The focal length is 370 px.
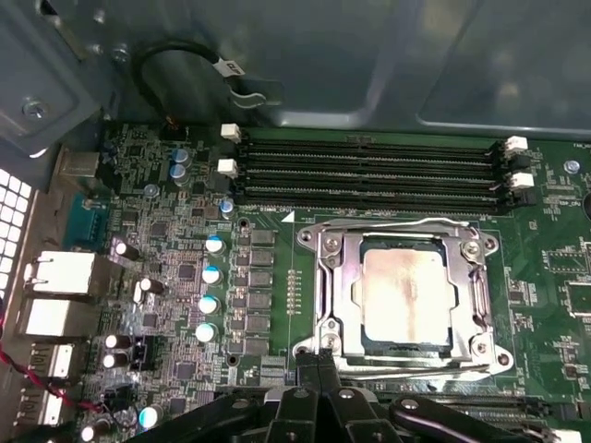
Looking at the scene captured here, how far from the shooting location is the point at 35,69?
120 millimetres

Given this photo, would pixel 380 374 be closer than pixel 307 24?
No

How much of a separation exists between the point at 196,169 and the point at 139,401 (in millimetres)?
115

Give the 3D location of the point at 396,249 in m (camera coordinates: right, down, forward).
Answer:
(0.050, 0.012, 0.177)

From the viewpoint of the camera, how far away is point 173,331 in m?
0.171

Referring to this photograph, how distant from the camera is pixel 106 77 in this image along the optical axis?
15.3cm

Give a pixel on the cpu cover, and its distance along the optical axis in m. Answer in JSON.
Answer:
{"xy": [341, 293], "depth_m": 0.172}

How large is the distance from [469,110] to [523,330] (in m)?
0.113

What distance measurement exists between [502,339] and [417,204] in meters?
0.076

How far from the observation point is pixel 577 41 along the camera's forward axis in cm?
14.1

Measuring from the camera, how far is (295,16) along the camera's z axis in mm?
138

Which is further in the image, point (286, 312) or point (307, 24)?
point (286, 312)

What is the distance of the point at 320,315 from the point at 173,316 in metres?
0.070

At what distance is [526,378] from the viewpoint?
0.168 meters

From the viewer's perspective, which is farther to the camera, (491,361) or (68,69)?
(491,361)

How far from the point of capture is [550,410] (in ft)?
0.498

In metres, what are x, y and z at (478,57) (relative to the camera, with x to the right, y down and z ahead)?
(0.078, -0.070, 0.152)

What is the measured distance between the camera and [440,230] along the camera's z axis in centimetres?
18.5
